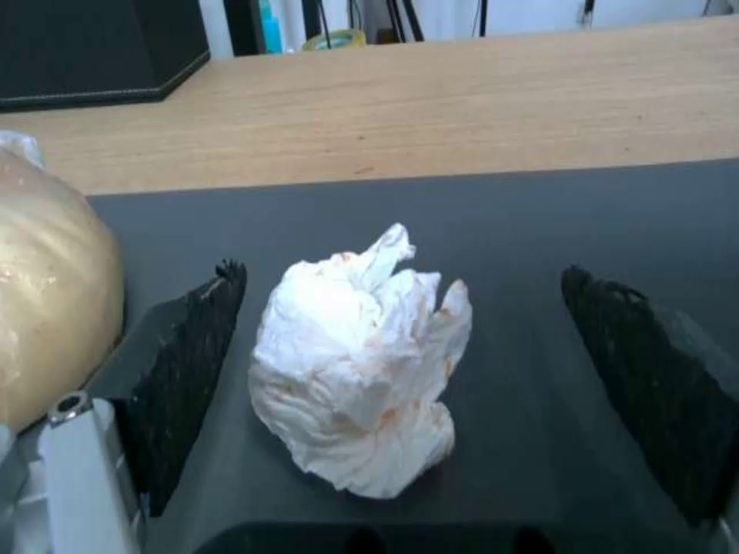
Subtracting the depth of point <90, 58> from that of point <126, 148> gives -6cm.
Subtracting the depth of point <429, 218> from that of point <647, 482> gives -9cm.
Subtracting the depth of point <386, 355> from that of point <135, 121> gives 23cm.
